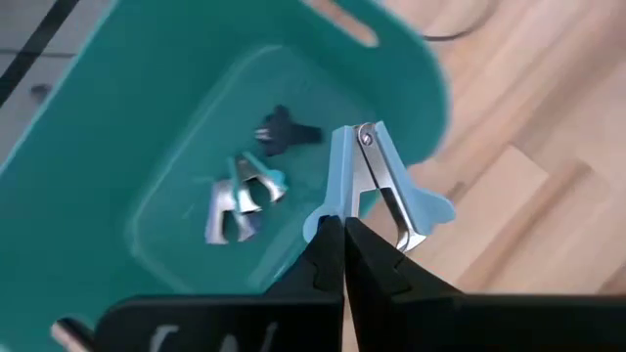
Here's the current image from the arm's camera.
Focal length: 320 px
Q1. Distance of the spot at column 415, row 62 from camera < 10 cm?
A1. no

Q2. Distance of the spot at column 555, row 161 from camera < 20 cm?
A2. no

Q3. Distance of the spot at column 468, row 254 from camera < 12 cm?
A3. no

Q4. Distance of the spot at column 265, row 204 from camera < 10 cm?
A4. no

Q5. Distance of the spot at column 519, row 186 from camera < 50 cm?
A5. yes

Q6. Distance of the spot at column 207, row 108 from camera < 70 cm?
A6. yes

